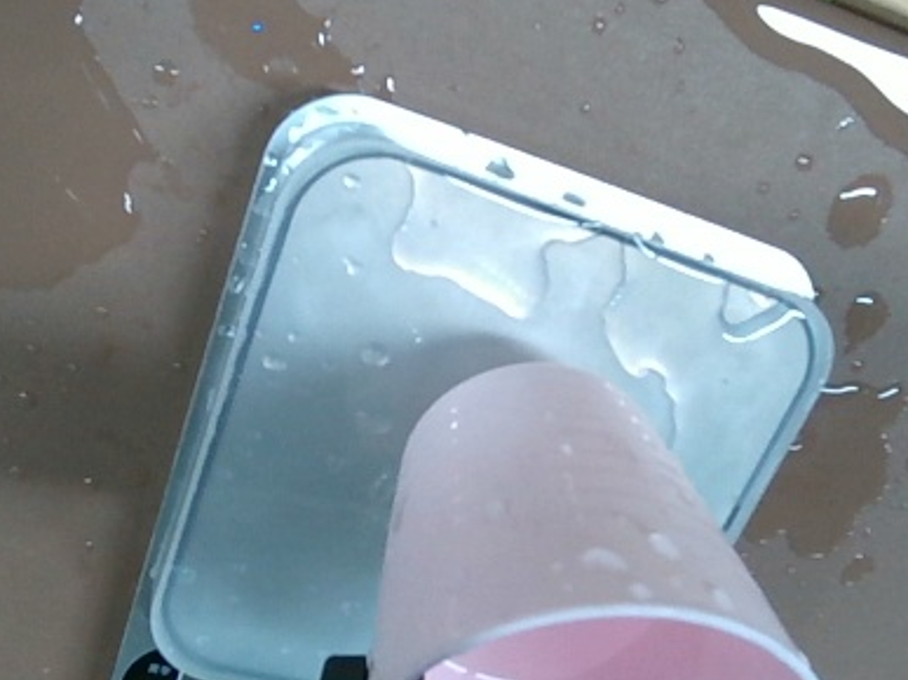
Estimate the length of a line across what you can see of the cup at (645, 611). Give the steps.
Actual size ≈ 7.5 cm
Edges: (388, 550), (796, 648)
Size in the image = √((796 - 388)² + (648 - 550)²) = 420 px
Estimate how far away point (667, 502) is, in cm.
16.2
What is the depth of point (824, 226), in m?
0.25
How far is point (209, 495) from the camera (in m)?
0.22
